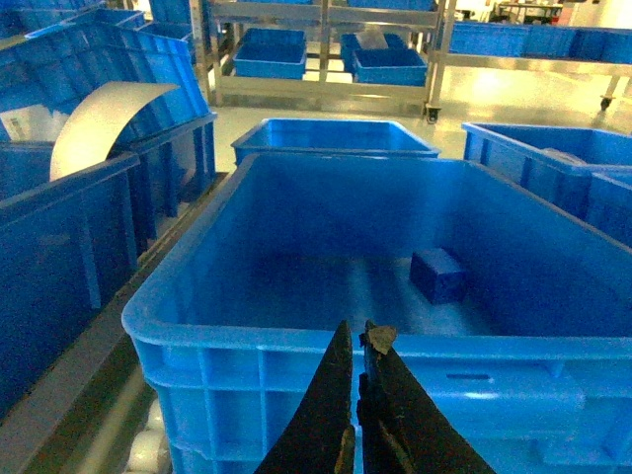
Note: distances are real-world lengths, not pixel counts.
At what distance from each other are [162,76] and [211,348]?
0.687m

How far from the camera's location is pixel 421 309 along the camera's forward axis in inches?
19.43

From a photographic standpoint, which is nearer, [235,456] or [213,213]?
[235,456]

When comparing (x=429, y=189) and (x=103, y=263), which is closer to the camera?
(x=103, y=263)

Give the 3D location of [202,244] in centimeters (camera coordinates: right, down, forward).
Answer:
(-8.3, -0.2, 27.5)

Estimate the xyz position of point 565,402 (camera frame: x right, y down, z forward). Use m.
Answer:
(0.106, 0.068, 0.174)

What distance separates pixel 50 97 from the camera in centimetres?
53.9

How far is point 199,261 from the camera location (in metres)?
0.267

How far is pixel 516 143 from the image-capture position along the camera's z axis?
0.715m

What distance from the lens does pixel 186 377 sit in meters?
0.182

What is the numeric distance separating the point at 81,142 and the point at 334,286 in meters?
0.357

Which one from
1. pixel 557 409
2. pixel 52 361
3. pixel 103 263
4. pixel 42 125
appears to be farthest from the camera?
pixel 42 125

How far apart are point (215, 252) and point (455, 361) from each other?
0.200 m

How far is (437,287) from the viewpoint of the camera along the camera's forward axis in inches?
19.53

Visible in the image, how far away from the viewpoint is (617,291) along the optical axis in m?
0.287

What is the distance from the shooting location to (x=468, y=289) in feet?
1.710

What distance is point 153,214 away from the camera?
603mm

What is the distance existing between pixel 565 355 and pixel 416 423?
136 mm

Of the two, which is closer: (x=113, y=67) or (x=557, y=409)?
(x=557, y=409)

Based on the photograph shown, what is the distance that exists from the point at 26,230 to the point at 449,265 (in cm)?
44.5

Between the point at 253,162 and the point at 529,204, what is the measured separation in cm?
32.4

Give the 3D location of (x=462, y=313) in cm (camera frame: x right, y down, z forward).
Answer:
(16.9, 8.0, 48.6)

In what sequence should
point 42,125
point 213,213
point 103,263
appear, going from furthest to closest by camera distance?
1. point 42,125
2. point 103,263
3. point 213,213
